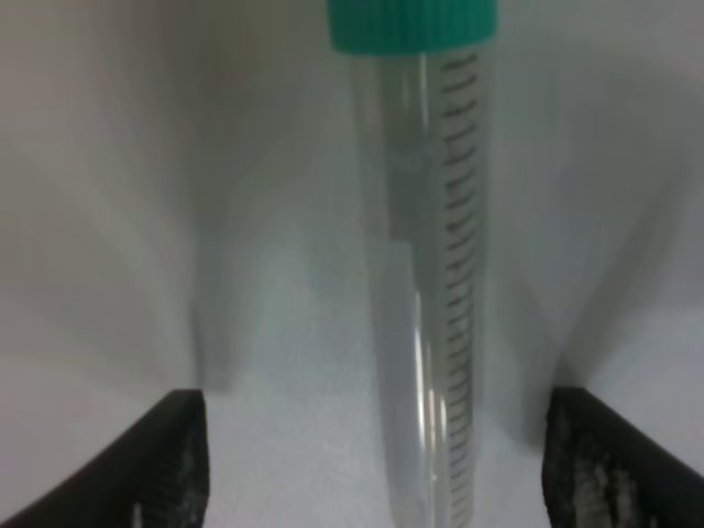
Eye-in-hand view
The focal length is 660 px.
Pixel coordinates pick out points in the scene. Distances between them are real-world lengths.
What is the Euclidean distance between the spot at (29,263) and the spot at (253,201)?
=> 4.7 cm
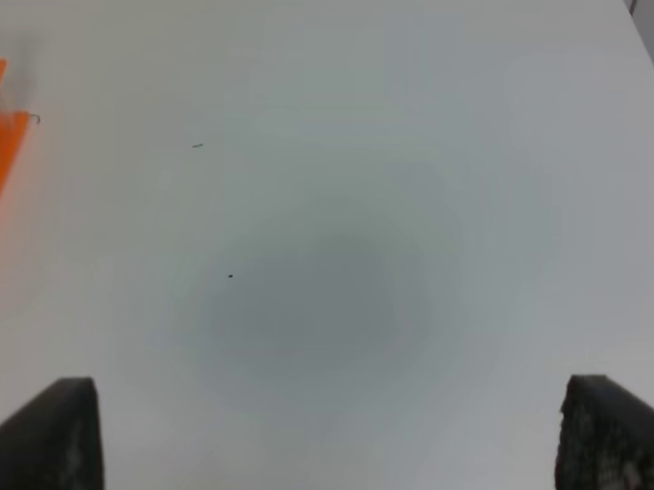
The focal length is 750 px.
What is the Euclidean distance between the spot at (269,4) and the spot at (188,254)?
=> 28.4 cm
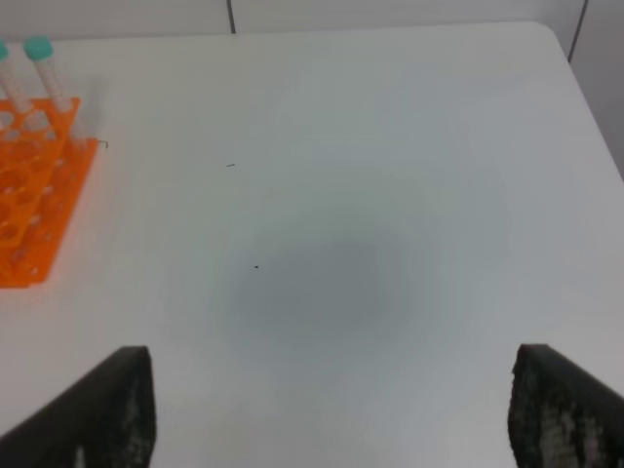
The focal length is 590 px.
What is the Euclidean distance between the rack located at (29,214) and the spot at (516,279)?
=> 37.2 cm
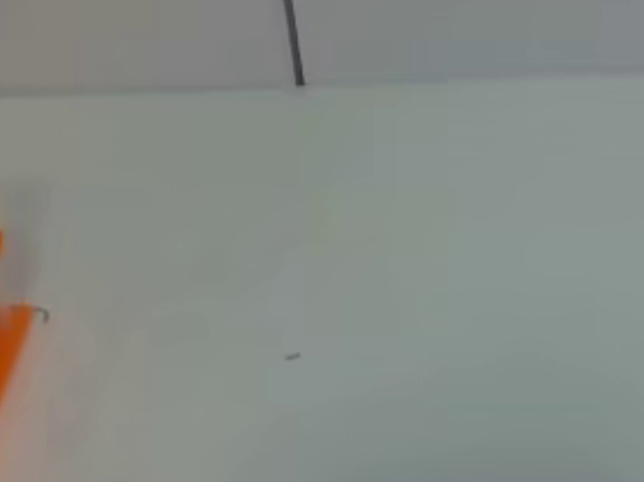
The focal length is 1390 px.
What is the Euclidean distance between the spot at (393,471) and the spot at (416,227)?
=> 16.6 cm
